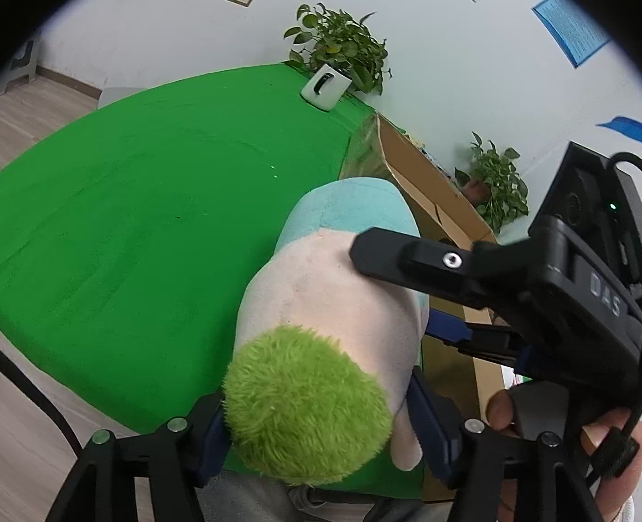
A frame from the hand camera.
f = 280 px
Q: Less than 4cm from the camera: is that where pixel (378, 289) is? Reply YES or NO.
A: NO.
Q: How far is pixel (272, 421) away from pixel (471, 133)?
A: 147.8cm.
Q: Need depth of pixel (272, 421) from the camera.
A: 7.4cm.
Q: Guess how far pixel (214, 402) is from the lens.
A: 8.3cm.
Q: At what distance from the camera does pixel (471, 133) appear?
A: 114.4cm.
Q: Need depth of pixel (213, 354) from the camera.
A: 14.7cm.
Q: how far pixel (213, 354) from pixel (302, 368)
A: 9.1cm.
